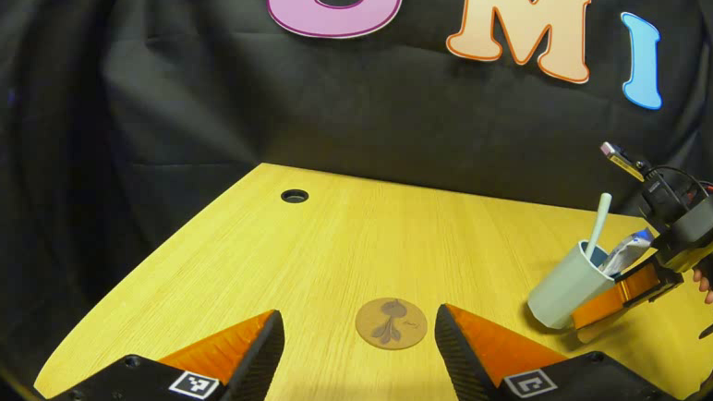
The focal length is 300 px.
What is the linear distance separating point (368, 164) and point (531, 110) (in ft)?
1.223

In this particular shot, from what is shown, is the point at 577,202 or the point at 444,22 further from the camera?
the point at 577,202

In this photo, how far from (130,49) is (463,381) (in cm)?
81.9

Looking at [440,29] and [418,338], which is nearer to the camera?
[418,338]

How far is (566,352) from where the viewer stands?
239 mm

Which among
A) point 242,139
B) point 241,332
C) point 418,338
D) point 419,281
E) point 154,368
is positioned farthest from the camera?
point 242,139

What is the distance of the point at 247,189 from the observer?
53.5 centimetres

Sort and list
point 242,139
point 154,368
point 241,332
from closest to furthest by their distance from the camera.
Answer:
1. point 154,368
2. point 241,332
3. point 242,139

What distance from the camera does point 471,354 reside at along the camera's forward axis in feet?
0.319

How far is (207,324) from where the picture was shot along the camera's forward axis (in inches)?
10.14

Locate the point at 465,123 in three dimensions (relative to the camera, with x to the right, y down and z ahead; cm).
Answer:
(21.8, -17.4, 54.6)

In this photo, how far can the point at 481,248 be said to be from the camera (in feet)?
1.483

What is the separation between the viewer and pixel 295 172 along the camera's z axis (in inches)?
24.71

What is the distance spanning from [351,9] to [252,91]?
0.270 meters

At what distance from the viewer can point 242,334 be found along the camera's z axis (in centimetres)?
11.3

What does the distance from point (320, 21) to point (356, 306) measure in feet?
1.750

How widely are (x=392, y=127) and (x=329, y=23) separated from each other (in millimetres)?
264

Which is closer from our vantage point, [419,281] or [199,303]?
[199,303]

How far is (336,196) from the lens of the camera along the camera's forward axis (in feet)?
1.824

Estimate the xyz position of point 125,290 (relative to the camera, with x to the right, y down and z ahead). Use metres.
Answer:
(-0.280, 0.128, 0.261)

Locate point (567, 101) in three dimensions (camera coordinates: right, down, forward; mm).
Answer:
(450, -234, 479)

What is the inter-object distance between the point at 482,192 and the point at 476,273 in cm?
30.0

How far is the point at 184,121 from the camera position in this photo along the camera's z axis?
1.824 feet
